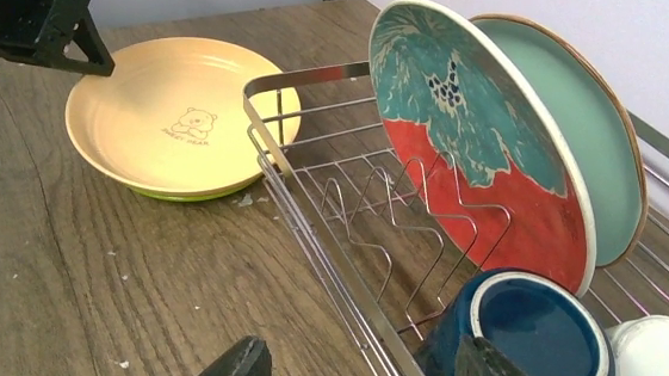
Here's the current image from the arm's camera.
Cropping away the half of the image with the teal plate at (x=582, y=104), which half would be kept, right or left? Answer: Left
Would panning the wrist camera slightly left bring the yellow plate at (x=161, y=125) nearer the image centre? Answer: Yes
